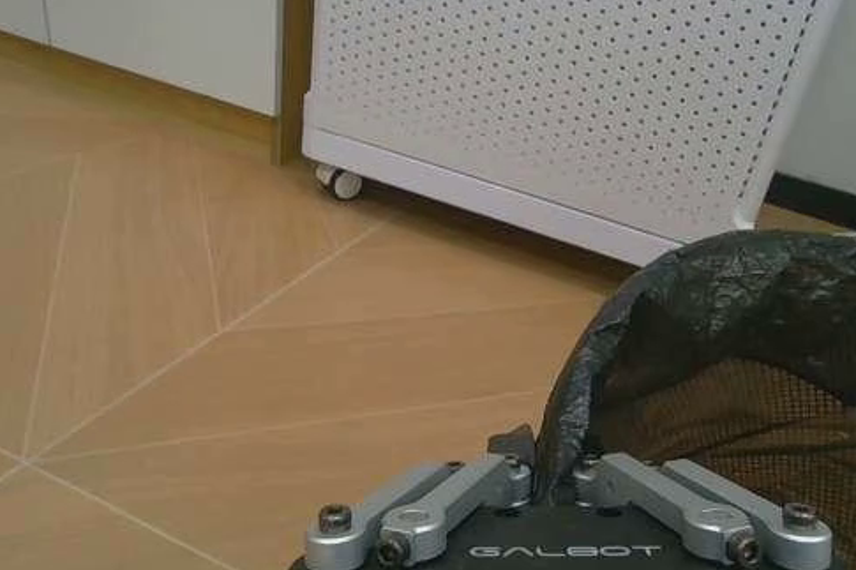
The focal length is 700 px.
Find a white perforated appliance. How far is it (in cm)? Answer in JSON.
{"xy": [565, 43], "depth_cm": 73.5}
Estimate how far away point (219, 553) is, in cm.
44.8
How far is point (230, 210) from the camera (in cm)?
83.8
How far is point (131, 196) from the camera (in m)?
0.822
